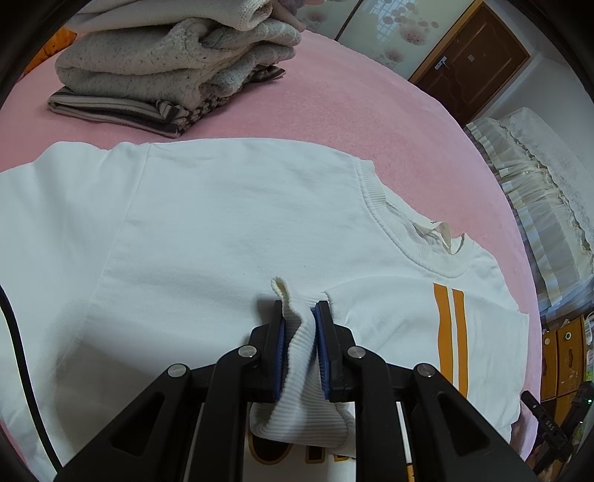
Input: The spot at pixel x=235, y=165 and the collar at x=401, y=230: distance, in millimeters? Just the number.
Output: 132
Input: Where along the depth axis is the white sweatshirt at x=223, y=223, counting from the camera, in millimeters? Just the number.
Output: 116
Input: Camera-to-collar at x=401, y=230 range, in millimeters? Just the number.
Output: 168
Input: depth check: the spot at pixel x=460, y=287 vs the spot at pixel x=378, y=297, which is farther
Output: spot at pixel x=460, y=287
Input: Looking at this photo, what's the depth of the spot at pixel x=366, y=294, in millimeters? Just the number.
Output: 130
